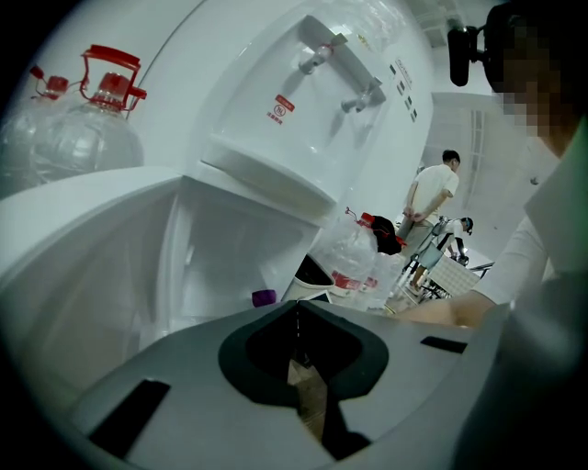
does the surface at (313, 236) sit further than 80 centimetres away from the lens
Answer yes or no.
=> No.
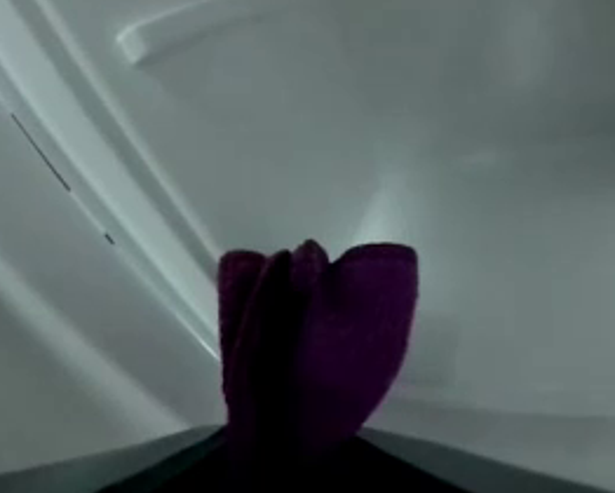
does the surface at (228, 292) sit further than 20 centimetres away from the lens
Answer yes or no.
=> No.
